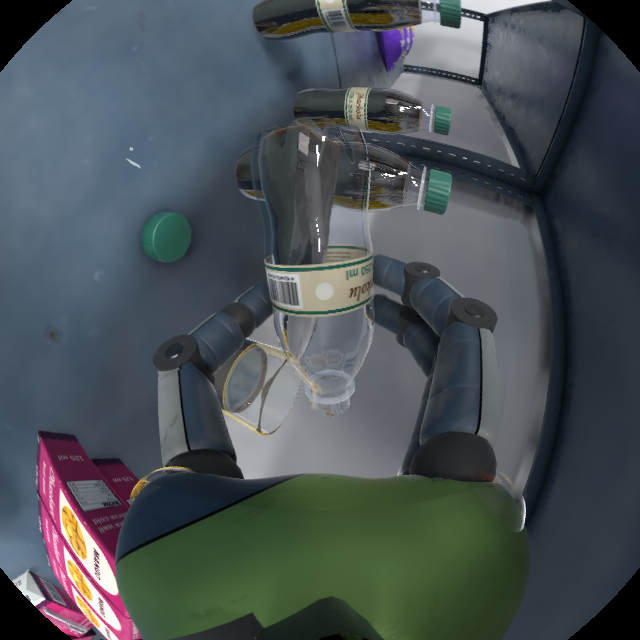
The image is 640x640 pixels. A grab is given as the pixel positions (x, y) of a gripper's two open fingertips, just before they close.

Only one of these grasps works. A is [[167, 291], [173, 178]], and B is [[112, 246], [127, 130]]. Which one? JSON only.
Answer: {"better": "A", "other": "misses"}

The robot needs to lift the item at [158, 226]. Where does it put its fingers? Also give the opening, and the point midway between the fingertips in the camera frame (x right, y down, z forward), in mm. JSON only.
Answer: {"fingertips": [[157, 277], [171, 196]], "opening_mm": 53, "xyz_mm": [-98, -52, 125]}

